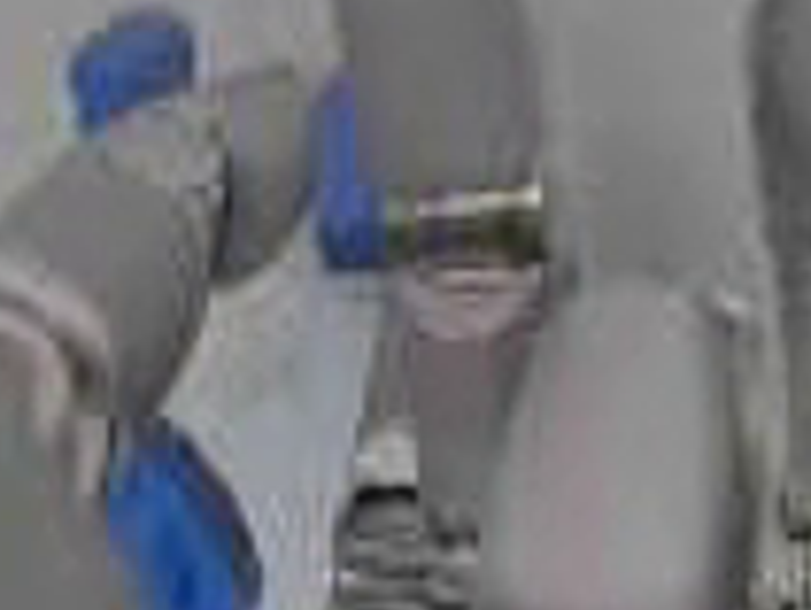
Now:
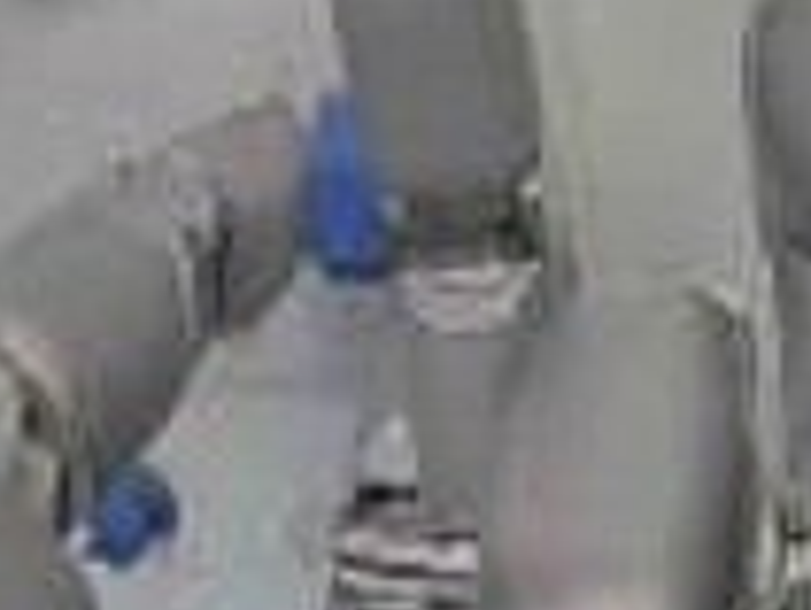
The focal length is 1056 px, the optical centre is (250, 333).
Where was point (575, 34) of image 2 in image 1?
[558, 54]
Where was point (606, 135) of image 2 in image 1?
[571, 150]
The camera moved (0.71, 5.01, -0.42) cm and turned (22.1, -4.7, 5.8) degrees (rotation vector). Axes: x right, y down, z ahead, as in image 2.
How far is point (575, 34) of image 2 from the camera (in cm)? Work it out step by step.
Match in image 1: (558, 54)
Lens distortion: too large to triangulate
Depth by eye ≈ 13.6 cm
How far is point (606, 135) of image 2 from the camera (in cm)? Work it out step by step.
Match in image 1: (571, 150)
Lens distortion: too large to triangulate
Depth by eye ≈ 13.8 cm
